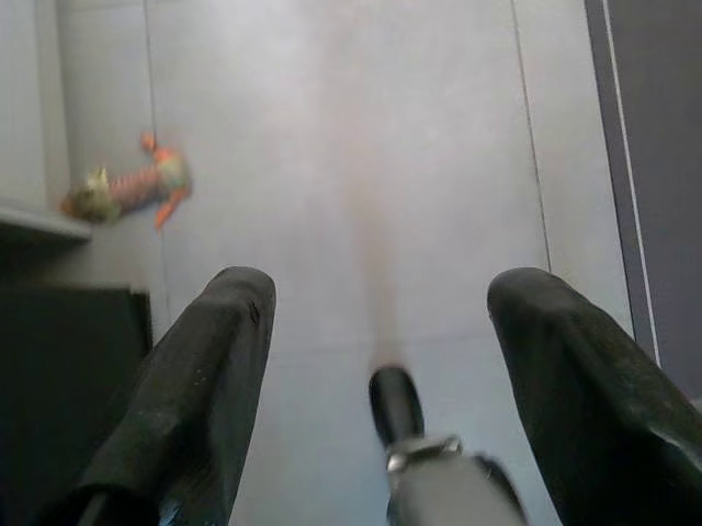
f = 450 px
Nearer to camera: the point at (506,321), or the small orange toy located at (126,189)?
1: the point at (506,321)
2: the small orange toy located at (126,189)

1: the point at (506,321)

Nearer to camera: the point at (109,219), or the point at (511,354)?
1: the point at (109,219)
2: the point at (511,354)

2: the point at (511,354)

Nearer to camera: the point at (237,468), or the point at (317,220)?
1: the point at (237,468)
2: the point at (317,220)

1: the point at (237,468)

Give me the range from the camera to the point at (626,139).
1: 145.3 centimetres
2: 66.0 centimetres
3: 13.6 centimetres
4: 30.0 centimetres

2: 66.0 centimetres

